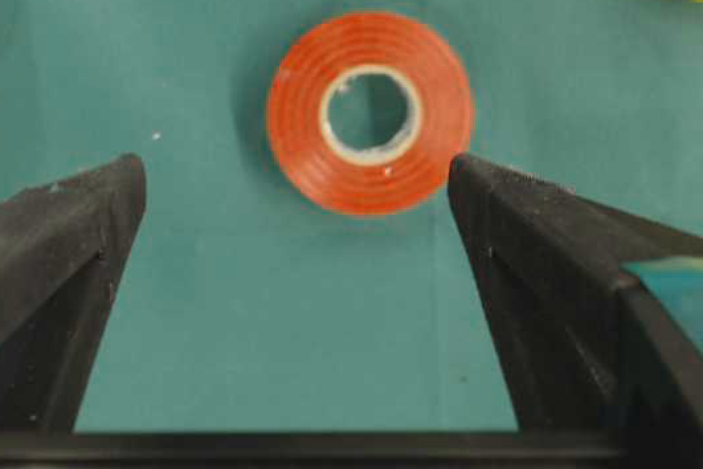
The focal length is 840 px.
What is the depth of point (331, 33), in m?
0.298
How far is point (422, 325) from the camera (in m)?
0.333
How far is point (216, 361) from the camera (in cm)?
33.5
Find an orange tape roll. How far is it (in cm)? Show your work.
Location: (377, 180)
Edges: (266, 113), (473, 113)
Apparent size = 473 − 266 = 207 px
True size ≈ 7.4 cm
Distance = focal length × true size ÷ apparent size = 840 × 7.4 ÷ 207 = 30.0 cm
